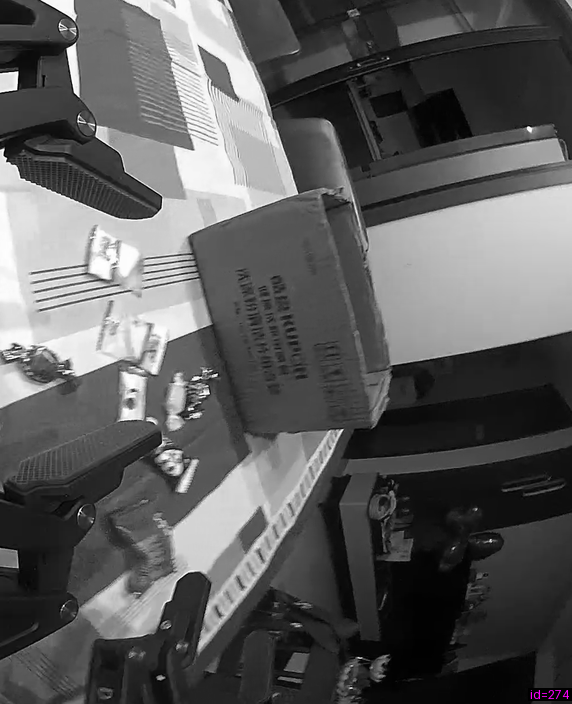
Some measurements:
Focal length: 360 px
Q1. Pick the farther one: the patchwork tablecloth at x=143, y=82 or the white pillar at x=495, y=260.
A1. Between the patchwork tablecloth at x=143, y=82 and the white pillar at x=495, y=260, the object deeper in the scene is the white pillar.

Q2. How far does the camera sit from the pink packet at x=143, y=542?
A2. From where the picture was taken, the pink packet at x=143, y=542 is about 22.1 cm away.

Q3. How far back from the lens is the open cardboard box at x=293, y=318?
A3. The camera sees the open cardboard box at x=293, y=318 at a depth of 33.4 cm.

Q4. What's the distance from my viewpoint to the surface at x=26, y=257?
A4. The surface at x=26, y=257 lies at roughly 18.7 cm from the camera.

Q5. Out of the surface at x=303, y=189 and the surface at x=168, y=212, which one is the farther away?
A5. For the surface at x=303, y=189 versus the surface at x=168, y=212, the deeper object is the surface at x=303, y=189.

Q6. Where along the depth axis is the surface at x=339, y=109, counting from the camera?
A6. In this image, the depth of the surface at x=339, y=109 is roughly 287.5 cm.

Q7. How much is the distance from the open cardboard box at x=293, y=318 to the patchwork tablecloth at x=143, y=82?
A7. Between the open cardboard box at x=293, y=318 and the patchwork tablecloth at x=143, y=82, the distance is 33.0 cm.

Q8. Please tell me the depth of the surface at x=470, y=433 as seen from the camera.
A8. The surface at x=470, y=433 appears at a camera distance of 272.2 cm.

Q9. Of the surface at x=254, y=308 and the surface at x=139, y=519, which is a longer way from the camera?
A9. From the camera's viewpoint, the farther of the surface at x=254, y=308 and the surface at x=139, y=519 is the surface at x=254, y=308.

